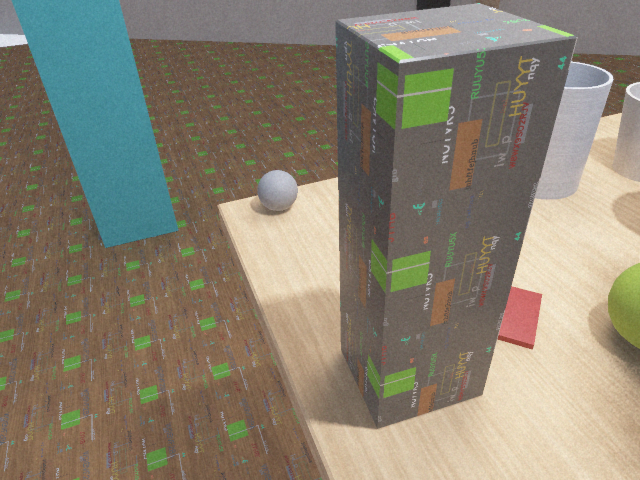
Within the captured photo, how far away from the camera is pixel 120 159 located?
154.5 cm

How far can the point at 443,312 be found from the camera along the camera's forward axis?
24.8 centimetres

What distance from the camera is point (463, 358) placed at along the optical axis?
0.912 ft

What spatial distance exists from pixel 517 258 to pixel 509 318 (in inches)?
5.07

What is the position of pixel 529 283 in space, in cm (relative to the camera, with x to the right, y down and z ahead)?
(16.7, 3.5, 39.1)

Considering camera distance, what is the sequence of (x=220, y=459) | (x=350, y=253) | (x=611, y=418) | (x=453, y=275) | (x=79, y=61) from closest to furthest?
(x=453, y=275) < (x=350, y=253) < (x=611, y=418) < (x=220, y=459) < (x=79, y=61)

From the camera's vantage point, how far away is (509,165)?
0.673 feet

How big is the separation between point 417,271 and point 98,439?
1.136 metres

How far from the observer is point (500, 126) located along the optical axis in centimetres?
19.2

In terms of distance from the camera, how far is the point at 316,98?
2766 mm

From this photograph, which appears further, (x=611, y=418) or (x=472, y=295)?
(x=611, y=418)

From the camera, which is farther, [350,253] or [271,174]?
[271,174]

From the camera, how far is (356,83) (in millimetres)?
205

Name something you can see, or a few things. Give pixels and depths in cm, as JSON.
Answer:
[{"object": "ball", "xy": [277, 190], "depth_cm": 46.2}]

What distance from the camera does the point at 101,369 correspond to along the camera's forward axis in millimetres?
1276

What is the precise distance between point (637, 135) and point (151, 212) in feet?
4.916

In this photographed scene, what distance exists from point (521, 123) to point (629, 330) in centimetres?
20.0

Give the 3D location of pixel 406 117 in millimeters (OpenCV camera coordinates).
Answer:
(31, -44, 177)
